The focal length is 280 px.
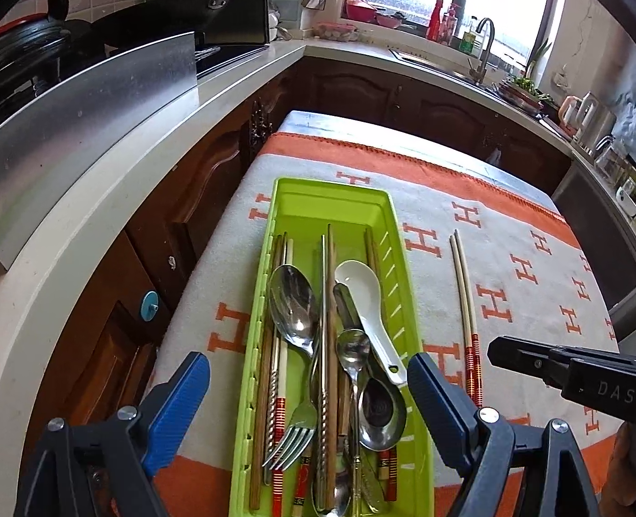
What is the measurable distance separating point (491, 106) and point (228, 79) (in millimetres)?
853

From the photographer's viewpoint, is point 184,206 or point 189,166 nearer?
point 189,166

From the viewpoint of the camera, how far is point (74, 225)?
138mm

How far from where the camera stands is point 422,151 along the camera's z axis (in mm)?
481

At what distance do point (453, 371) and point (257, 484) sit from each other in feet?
0.608

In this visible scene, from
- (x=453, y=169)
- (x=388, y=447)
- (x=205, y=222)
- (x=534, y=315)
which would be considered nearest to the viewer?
(x=388, y=447)

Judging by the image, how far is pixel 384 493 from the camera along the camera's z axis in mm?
143

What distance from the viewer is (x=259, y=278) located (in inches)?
7.58

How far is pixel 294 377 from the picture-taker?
0.633ft

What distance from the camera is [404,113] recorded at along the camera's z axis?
0.827 meters

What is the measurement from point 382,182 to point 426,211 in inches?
2.87

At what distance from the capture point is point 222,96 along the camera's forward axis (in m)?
0.307

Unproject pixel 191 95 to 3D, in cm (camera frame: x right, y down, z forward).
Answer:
(-16.1, -21.8, 29.6)

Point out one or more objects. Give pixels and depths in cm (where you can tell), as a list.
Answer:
- white counter (78, 227): 13.7 cm
- lime green utensil tray (306, 196): 28.8 cm
- metal chopstick (323, 318): 20.8 cm
- fork (290, 442): 15.0 cm
- steel splash guard (78, 123)
- white soup spoon (365, 301): 23.4 cm

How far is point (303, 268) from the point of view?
26.0cm

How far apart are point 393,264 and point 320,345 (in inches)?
3.90

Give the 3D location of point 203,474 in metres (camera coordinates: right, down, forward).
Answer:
(-0.077, 0.145, 0.136)

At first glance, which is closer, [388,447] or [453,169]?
[388,447]
